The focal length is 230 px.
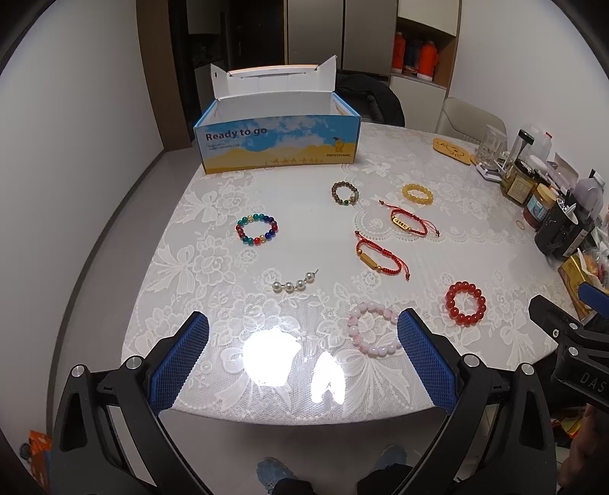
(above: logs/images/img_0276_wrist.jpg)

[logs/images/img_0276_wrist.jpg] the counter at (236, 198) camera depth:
41.9 cm.
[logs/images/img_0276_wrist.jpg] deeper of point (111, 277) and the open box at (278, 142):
Point (111, 277).
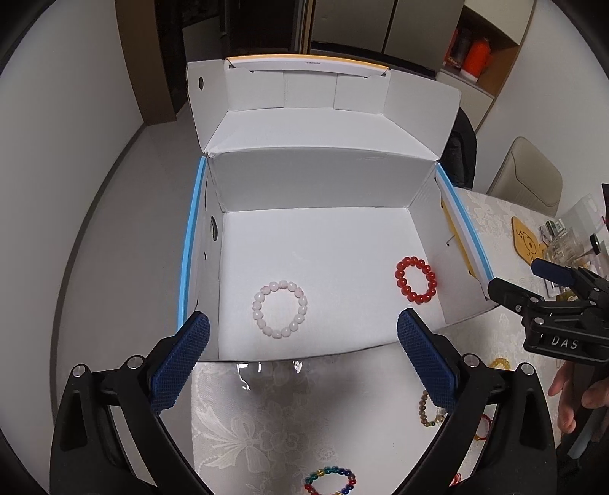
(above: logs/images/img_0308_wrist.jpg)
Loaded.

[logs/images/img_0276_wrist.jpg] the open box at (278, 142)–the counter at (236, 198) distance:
14.4 cm.
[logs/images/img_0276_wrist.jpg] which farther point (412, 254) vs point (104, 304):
Point (104, 304).
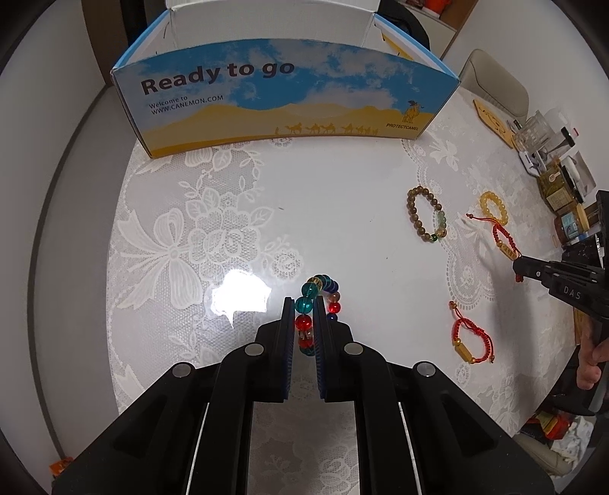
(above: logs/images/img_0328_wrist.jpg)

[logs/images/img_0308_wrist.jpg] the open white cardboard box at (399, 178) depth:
32.6 cm.
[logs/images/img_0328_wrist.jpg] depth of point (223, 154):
21.4 cm.
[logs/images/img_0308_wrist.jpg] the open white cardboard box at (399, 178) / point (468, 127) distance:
37.6 cm.
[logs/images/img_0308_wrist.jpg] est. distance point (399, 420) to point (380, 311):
16.2 cm.
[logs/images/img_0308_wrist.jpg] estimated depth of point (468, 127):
43.6 cm.
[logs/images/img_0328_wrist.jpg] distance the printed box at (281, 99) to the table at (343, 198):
11.2 cm.
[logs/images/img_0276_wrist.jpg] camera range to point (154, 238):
137.1 cm.
